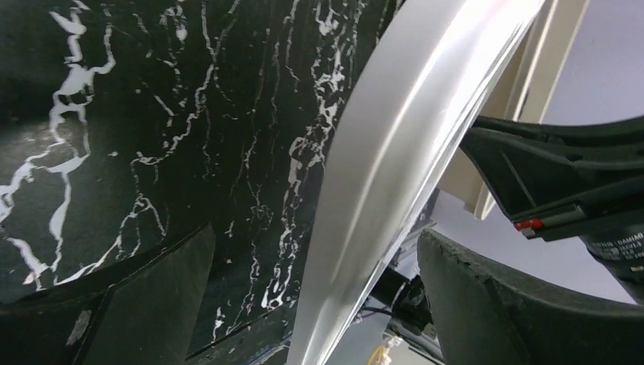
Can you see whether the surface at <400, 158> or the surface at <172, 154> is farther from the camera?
the surface at <172, 154>
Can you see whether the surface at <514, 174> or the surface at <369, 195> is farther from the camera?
the surface at <514, 174>
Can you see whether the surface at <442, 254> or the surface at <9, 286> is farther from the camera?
the surface at <9, 286>
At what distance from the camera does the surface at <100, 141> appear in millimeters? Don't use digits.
one hundred ninety-one millimetres
